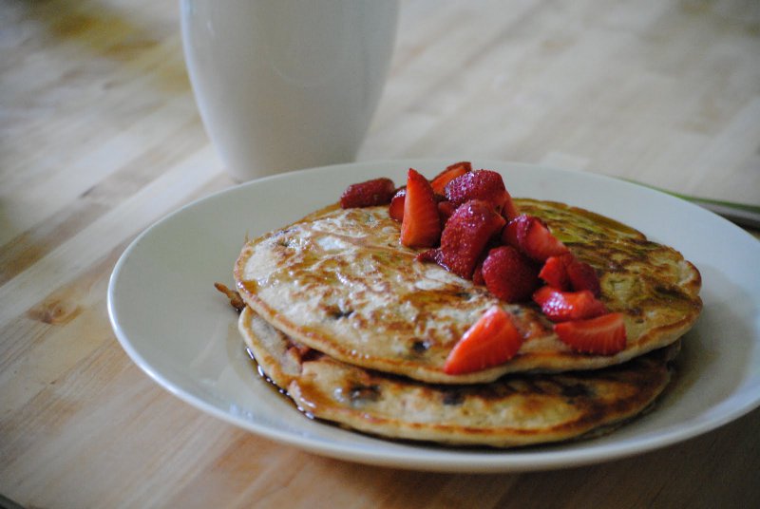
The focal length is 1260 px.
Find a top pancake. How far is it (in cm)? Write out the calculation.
Pixel: (436, 306)
Edge pixels: (238, 287), (698, 298)
Span in pixels = √((698 - 238)² + (298 - 287)²) = 460 px
True span ≈ 15.8 cm
Depth = focal length · true span / span in pixels = 1260 · 15.8 / 460 = 43.3 cm
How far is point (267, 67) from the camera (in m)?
0.566
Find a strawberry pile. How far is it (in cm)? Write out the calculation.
Pixel: (497, 261)
Edge pixels: (377, 179), (614, 352)
Span in pixels = √((614 - 377)² + (352 - 179)²) = 293 px
True span ≈ 9.9 cm
Depth = focal length · true span / span in pixels = 1260 · 9.9 / 293 = 42.6 cm
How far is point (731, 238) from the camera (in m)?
0.488
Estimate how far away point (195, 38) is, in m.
0.566
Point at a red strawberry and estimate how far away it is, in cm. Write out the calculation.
Pixel: (484, 344)
Edge pixels: (446, 372), (513, 323)
Span in pixels = √((513 - 446)² + (372 - 323)²) = 83 px
True span ≈ 2.6 cm
Depth = focal length · true span / span in pixels = 1260 · 2.6 / 83 = 39.5 cm
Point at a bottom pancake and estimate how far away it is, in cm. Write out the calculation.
Pixel: (459, 405)
Edge pixels: (261, 367), (649, 405)
Span in pixels = √((649 - 261)² + (405 - 367)²) = 390 px
True span ≈ 12.2 cm
Depth = focal length · true span / span in pixels = 1260 · 12.2 / 390 = 39.4 cm
